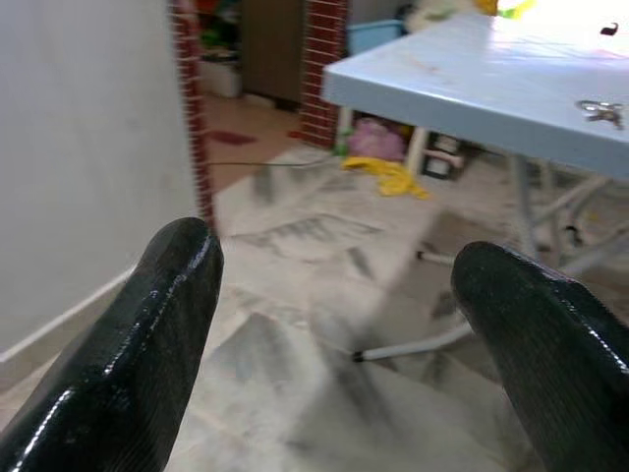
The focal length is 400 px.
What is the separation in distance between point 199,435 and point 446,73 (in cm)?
83.2

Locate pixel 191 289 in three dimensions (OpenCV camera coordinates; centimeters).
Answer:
(-2.5, 1.1, 7.8)

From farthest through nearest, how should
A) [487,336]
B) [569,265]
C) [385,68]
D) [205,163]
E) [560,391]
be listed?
1. [205,163]
2. [569,265]
3. [385,68]
4. [487,336]
5. [560,391]

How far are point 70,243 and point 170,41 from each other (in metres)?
0.532

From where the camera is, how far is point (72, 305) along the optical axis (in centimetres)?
96.1

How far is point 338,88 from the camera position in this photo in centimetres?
51.8

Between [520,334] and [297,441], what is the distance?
0.882 m

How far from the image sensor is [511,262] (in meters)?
0.085

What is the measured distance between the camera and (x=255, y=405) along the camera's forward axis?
0.897 metres

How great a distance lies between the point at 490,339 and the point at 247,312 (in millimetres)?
1058

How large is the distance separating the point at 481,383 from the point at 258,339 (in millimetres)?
561

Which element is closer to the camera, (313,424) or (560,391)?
(560,391)

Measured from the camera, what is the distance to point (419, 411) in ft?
2.963

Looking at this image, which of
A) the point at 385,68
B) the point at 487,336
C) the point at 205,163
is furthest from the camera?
the point at 205,163

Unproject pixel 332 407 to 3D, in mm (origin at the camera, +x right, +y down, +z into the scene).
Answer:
(33, 394, 902)

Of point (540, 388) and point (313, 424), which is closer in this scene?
point (540, 388)

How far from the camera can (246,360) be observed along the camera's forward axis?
0.980 m

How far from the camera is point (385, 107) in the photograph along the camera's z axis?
1.629 feet

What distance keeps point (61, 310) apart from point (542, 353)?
1.094 meters

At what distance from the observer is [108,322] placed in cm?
6.1

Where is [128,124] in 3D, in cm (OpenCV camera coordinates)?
(-45.1, -26.1, 94.5)

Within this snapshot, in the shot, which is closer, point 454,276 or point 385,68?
point 454,276

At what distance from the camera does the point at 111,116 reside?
903 mm
